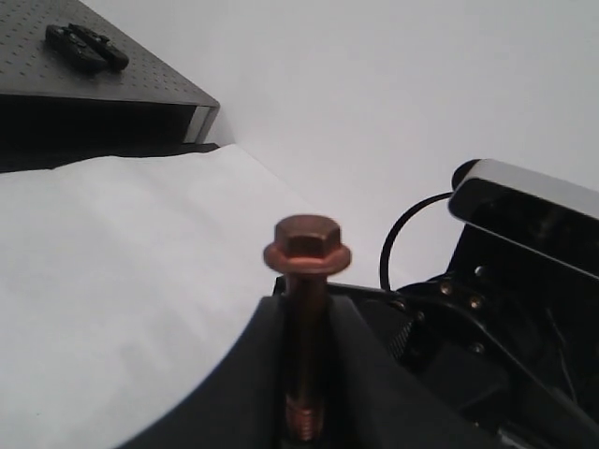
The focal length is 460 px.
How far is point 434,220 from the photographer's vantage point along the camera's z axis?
28.38 inches

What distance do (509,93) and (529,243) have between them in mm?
525

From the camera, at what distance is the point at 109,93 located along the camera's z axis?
0.61m

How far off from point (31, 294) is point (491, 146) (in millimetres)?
590

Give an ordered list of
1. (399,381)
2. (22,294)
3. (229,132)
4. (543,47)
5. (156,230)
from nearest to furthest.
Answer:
(399,381)
(22,294)
(156,230)
(543,47)
(229,132)

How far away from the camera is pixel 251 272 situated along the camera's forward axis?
0.53 meters

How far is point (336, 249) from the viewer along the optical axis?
0.10 meters

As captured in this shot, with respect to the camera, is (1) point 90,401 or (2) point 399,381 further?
(1) point 90,401

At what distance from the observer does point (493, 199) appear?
187 millimetres

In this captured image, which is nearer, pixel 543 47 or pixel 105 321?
pixel 105 321

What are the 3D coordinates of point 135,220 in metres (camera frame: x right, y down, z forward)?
(-0.179, 0.017, 0.502)

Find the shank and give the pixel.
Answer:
(305, 318)

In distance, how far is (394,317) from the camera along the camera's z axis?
0.18 metres

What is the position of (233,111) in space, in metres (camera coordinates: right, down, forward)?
(-0.122, -0.170, 0.845)

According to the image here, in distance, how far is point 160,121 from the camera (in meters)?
0.72

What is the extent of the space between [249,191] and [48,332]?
414 millimetres

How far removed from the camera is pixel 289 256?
0.321 ft

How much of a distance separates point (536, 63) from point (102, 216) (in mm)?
574
